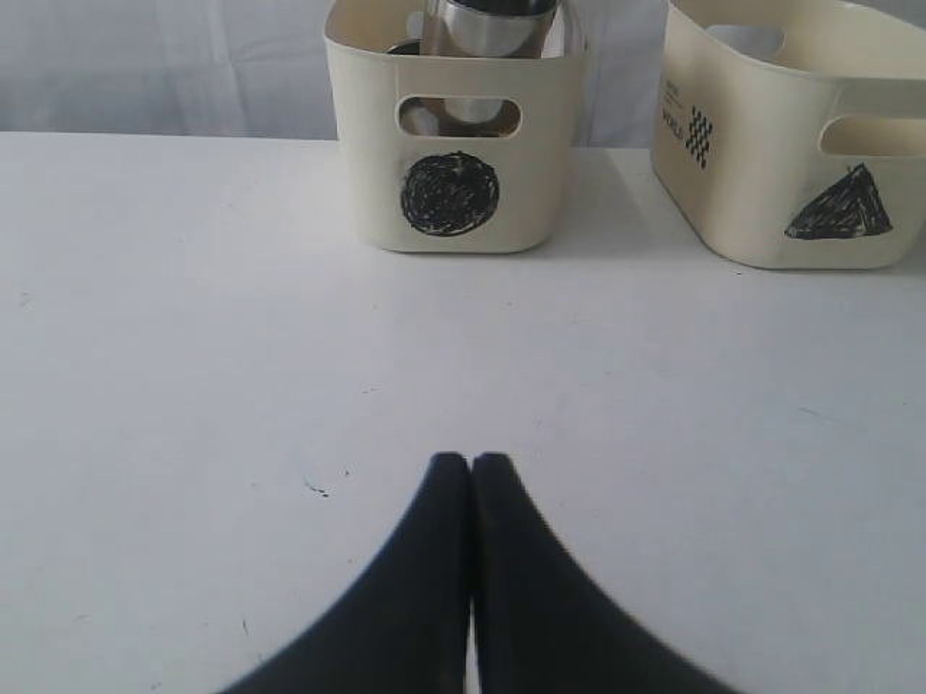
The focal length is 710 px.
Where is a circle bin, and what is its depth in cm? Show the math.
Location: (442, 191)
Edge pixels: (337, 126), (573, 126)
Span in the image = 573 - 337 = 236 px
Real span ~ 15.5 cm
Depth = focal length * real span / span in the image = 710 * 15.5 / 236 = 46.6 cm
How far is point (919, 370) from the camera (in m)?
0.428
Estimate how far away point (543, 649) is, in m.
0.065
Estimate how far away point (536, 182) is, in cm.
48.3
